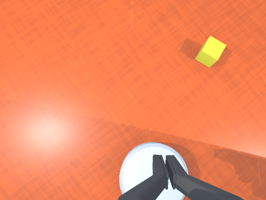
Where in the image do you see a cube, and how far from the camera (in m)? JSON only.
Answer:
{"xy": [210, 51], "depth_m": 0.230}

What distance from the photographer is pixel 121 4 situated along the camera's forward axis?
27.4 cm

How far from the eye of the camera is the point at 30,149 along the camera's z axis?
0.749 feet

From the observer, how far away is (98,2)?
27.4cm

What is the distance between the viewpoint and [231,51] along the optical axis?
0.847 ft

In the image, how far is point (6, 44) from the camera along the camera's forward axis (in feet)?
0.85

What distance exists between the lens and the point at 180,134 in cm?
23.2

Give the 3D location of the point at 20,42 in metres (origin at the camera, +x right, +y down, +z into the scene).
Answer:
(-0.162, -0.080, 0.260)

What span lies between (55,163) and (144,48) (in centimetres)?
20.8

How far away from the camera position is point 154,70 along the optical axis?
0.25 metres

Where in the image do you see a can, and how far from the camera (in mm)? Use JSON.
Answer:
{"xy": [143, 169], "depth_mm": 189}

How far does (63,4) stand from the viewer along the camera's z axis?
10.76 inches

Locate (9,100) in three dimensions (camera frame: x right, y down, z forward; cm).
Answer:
(-17.2, 0.3, 24.2)
